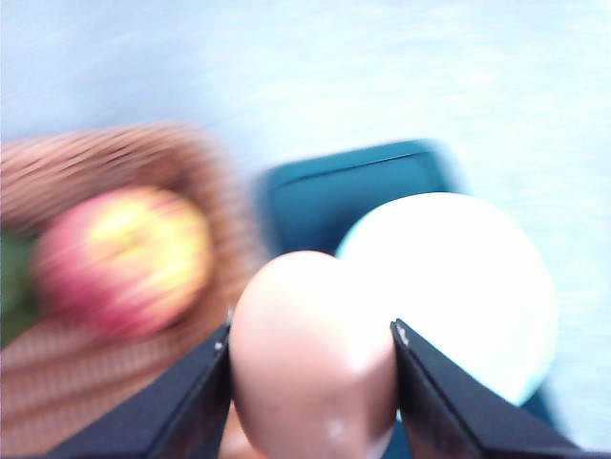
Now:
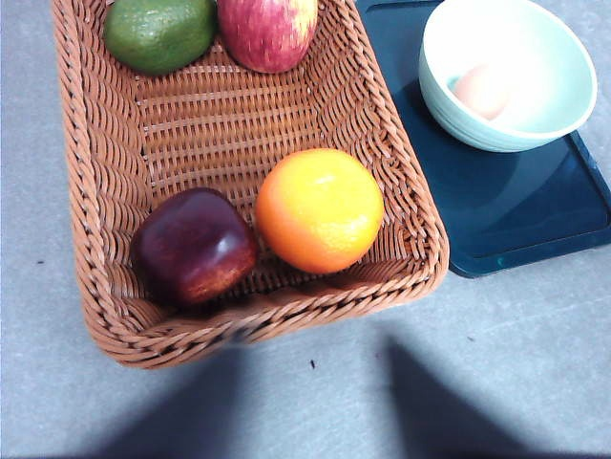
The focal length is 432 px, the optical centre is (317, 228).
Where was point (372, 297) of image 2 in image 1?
out of view
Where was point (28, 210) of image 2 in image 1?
out of view
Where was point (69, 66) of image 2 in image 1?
out of view
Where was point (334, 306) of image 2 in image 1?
out of view
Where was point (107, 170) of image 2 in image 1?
out of view
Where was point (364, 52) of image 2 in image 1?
hidden
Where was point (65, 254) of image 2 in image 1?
out of view
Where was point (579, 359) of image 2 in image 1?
out of view
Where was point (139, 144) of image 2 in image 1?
out of view
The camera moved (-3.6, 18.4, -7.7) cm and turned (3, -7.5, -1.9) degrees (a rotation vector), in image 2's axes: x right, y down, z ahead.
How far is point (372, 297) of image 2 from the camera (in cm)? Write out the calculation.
Match in image 1: out of view, so can't triangulate
Depth ~ 23.4 cm
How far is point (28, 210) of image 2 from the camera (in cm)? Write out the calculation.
Match in image 1: out of view, so can't triangulate
Depth ~ 28.1 cm
